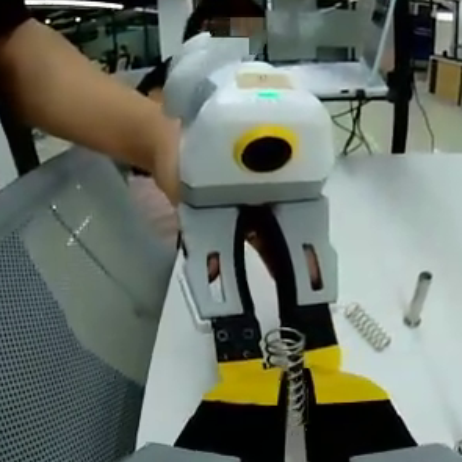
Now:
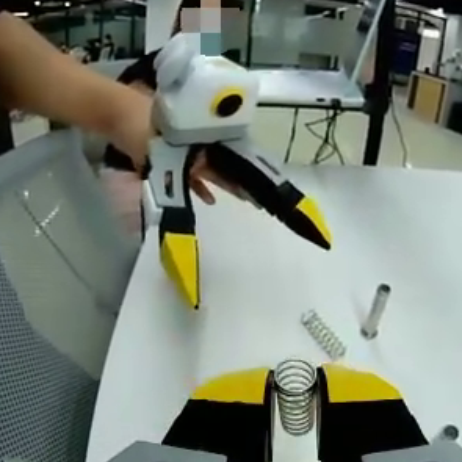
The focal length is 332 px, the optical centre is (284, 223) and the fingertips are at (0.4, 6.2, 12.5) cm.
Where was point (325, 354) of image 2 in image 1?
[370, 346]
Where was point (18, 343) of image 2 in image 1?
[58, 353]
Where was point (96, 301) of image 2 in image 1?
[135, 308]
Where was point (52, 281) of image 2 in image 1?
[89, 289]
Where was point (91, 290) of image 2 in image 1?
[130, 297]
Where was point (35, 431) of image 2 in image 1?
[79, 439]
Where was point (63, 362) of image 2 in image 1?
[105, 369]
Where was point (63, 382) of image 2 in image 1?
[106, 389]
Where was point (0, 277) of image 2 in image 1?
[37, 289]
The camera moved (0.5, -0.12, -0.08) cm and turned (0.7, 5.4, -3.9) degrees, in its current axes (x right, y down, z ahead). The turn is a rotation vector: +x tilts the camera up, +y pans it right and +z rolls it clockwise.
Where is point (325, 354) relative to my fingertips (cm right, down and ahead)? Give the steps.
In image 1: (370, 346)
Lens distortion: too large to triangulate
Depth ≈ 27.0 cm
Right of the camera ≈ 3.6 cm
Down from the camera ≈ 11.3 cm
Offset = (right, down, depth) − fingertips = (3.6, 11.3, 27.0) − (0.4, 6.2, 12.5) = (3.2, 5.1, 14.5) cm
Would closing now pinch that exact spot? no
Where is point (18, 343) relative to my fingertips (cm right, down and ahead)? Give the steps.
In image 1: (58, 353)
Lens distortion: too large to triangulate
Depth ≈ 17.2 cm
Right of the camera ≈ -19.4 cm
Down from the camera ≈ 8.8 cm
Offset = (right, down, depth) − fingertips = (-19.4, 8.8, 17.2) − (0.4, 6.2, 12.5) = (-19.8, 2.6, 4.7) cm
Would closing now pinch that exact spot? no
